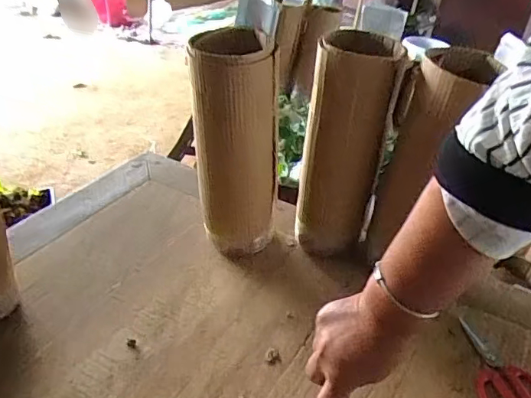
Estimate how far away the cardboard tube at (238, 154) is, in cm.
73.8
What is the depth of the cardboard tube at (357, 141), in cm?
75.3
